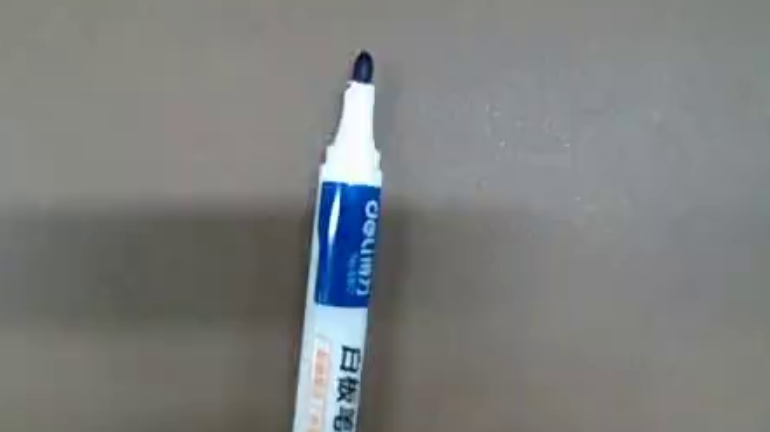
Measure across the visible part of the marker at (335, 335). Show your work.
Actual span ≈ 1.5 cm
Endpoints: (302, 332), (367, 339)
Span in the image = √((367 - 302)² + (339 - 332)²) = 65 px
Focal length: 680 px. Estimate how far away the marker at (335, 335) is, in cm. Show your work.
Depth = focal length × actual span / span in the image = 680 × 1.5 / 65 = 15.7 cm
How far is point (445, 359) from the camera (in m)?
0.169
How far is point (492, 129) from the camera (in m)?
0.161
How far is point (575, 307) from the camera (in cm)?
16.6
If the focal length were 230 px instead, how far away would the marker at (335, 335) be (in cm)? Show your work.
Depth = focal length × actual span / span in the image = 230 × 1.5 / 65 = 5.3 cm
